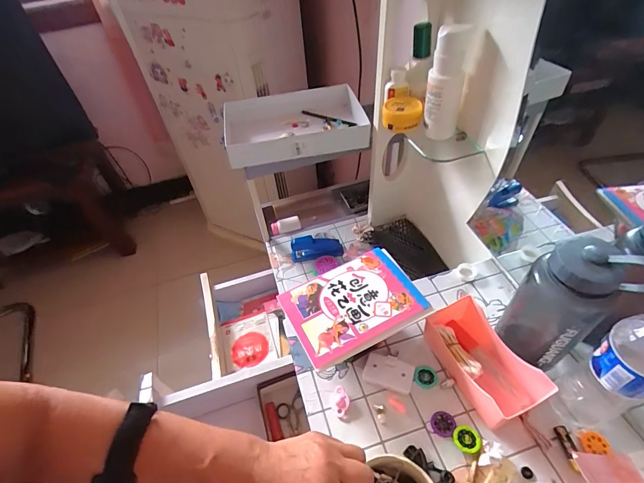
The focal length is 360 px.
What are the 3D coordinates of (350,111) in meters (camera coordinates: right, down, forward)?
(0.072, -0.333, 0.917)

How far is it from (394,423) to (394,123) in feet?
1.61

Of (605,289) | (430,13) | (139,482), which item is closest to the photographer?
(139,482)

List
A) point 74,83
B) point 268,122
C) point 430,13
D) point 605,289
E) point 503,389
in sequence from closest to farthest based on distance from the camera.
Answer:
point 605,289, point 503,389, point 430,13, point 268,122, point 74,83

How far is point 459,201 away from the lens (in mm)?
651

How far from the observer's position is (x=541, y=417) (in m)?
0.45

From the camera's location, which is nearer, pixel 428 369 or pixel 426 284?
pixel 428 369

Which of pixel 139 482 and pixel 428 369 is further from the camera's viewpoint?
pixel 428 369

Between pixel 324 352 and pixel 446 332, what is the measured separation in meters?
0.19

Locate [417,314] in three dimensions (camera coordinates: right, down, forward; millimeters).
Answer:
(130, 100, 483)

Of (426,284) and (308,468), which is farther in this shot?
(426,284)

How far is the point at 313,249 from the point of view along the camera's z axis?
0.88 metres

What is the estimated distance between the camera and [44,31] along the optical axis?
1980 mm

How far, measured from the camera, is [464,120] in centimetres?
60.8

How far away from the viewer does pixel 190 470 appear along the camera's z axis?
314mm

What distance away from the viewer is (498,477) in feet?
1.36

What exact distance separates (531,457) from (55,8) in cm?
252.6

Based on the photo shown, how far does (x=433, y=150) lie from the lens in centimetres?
65.2

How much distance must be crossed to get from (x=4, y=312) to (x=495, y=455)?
7.311ft

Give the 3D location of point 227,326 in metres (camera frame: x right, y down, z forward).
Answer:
(-0.254, 0.228, 0.947)

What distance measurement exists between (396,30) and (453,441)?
62.9 centimetres

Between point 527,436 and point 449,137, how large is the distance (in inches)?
18.28

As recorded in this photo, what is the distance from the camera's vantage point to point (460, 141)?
0.63m
